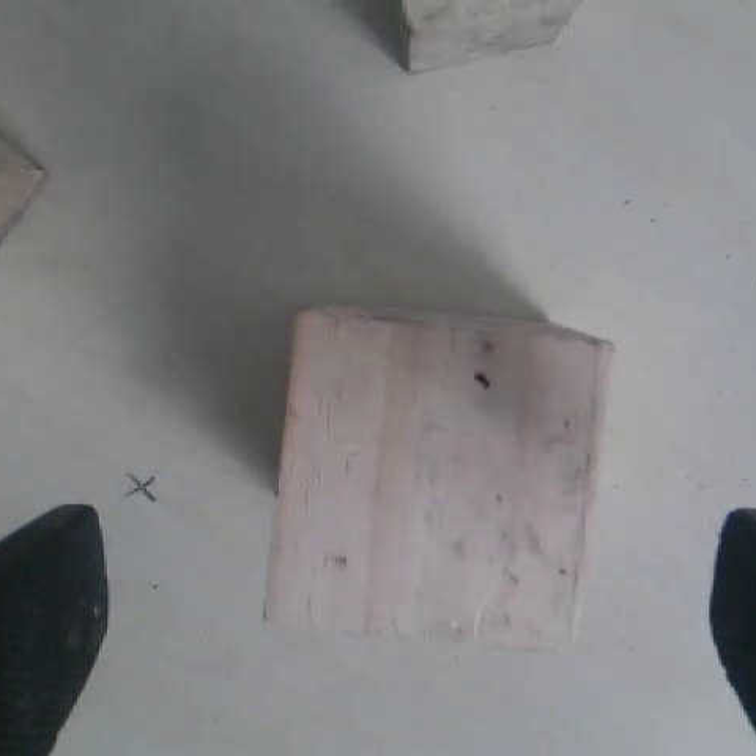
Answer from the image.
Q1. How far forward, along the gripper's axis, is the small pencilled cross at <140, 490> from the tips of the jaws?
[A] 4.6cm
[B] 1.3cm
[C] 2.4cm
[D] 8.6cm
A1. [D]

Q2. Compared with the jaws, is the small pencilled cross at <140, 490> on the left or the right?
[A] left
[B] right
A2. [A]

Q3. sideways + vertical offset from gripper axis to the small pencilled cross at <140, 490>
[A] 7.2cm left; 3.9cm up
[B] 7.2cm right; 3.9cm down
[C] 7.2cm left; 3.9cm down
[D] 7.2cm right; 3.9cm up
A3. [C]

